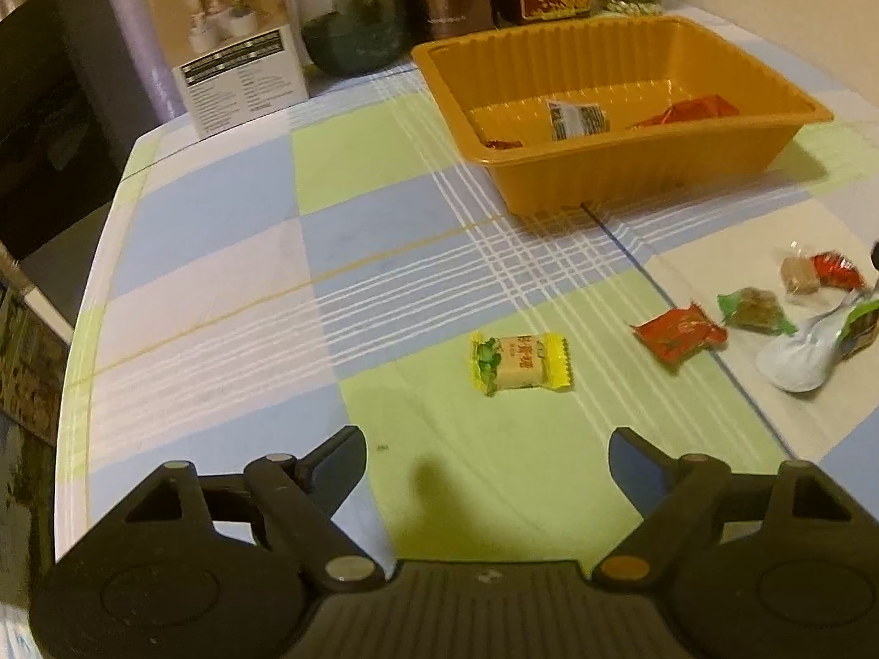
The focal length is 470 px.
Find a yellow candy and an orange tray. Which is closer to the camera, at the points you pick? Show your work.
Yellow candy: pixel (521, 362), depth ≈ 21.5 cm
Orange tray: pixel (626, 186), depth ≈ 28.6 cm
Compare the depths: 21.5 < 28.6
Closer to the camera: yellow candy
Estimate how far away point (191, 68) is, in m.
0.354
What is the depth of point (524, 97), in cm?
38.9
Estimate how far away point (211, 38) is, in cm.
34.1
